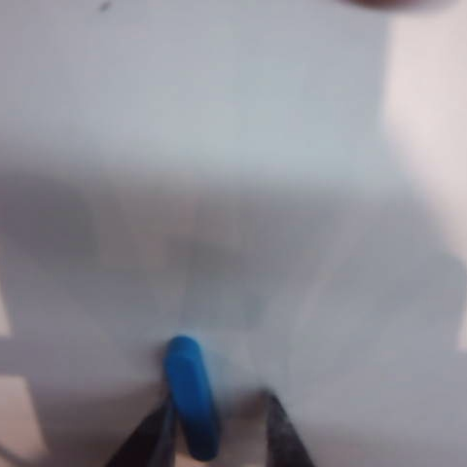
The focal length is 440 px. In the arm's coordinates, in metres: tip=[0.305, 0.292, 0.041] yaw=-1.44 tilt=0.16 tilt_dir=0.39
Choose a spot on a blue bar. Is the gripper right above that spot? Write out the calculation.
Blue bar: pixel (190, 394)
Where the gripper would land: (220, 404)
Offset right in the image ≈ -0.006 m
Offset up in the image ≈ 0.006 m
Image right, in the arm's axes = (cos(yaw), sin(yaw)) = (cos(-1.44), sin(-1.44)) = (0.130, -0.991)
Image up, in the arm's axes = (-sin(yaw), cos(yaw)) = (0.991, 0.130)
Move = offset right × image right + offset up × image up = -0.006 × (0.130, -0.991) + 0.006 × (0.991, 0.130) = (0.005, 0.007) m
Target = tip + move = (0.305, 0.292) + (0.005, 0.007) = (0.310, 0.299) m
Distance to move = √(0.005² + 0.007²) = 0.009 m
Lined up (within 0.02 m)? 0.009 < 0.02, so yes
